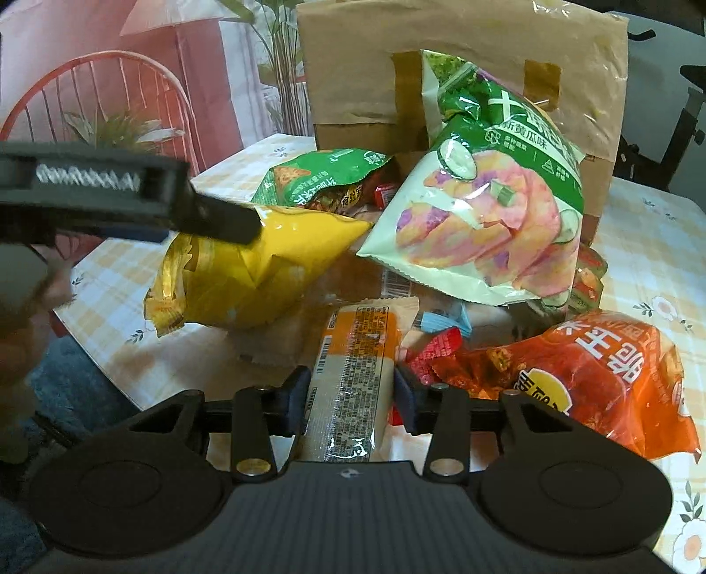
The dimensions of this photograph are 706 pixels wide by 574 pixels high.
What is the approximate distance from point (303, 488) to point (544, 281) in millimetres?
158

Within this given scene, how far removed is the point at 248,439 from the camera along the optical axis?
65 mm

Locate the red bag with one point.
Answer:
[582,380]

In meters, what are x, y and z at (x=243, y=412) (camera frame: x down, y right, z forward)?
(0.031, -0.027, 0.077)

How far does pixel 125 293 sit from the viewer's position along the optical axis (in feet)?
0.937

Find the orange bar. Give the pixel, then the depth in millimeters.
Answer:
(353, 374), 114 millimeters

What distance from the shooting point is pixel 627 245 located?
9.35 inches

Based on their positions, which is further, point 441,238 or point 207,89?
point 207,89

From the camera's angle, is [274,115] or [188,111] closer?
[188,111]

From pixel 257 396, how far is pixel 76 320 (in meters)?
0.327

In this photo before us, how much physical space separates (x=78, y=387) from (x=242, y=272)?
0.688ft

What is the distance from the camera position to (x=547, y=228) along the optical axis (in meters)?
0.131

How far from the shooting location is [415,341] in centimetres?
18.5

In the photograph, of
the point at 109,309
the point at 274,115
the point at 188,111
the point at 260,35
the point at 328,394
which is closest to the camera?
the point at 328,394

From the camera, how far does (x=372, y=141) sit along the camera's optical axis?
288 mm

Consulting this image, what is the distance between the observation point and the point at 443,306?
0.179m

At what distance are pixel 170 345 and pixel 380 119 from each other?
0.261 meters

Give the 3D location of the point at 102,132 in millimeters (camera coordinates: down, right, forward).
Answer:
(-263, -410, 380)

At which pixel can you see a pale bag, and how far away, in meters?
(486, 211), 0.130 meters

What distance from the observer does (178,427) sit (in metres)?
0.066
